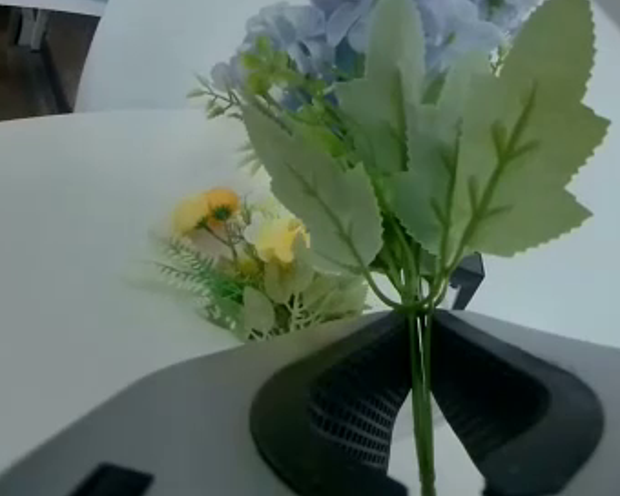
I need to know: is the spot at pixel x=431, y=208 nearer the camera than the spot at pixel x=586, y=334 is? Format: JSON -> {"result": true}
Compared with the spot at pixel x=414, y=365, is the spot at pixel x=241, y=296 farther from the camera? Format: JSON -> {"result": true}
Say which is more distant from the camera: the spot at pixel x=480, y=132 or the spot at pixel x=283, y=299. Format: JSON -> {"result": "spot at pixel x=283, y=299"}
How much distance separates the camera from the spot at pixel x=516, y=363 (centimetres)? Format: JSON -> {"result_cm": 5.6}
